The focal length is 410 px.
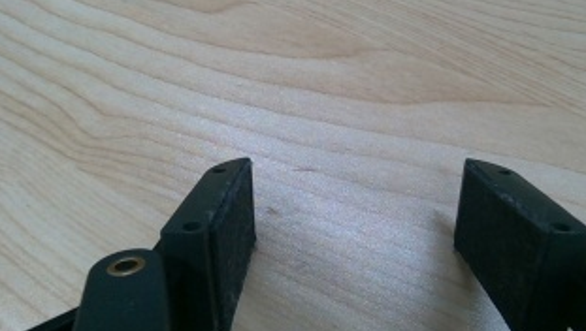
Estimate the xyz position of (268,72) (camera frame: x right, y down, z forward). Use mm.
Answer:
(-8, -31, 136)

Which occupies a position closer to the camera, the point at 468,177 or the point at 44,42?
the point at 468,177

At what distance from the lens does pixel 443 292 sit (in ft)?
0.318

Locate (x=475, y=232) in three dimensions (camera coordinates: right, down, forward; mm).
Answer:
(38, 14, 81)

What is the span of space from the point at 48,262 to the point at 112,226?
17 mm

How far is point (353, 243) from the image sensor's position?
0.343 feet

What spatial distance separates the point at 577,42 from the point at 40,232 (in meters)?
0.180

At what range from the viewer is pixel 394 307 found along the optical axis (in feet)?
0.314

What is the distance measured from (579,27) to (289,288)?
0.138 m

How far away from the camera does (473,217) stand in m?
0.082

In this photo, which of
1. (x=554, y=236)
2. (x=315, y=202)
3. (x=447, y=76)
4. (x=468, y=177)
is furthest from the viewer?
(x=447, y=76)

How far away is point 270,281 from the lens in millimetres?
101

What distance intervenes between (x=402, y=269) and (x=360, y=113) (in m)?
0.050

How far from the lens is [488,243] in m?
0.077

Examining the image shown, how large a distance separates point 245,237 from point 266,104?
56 mm

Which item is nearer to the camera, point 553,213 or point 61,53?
point 553,213

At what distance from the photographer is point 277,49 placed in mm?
141

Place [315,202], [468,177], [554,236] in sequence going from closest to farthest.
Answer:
1. [554,236]
2. [468,177]
3. [315,202]

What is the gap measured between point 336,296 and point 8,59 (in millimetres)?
136

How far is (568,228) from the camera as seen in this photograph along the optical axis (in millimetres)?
62

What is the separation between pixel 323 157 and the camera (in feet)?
0.388

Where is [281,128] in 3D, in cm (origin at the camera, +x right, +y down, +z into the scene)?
(-0.3, -1.1, 12.4)

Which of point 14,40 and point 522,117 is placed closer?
point 522,117
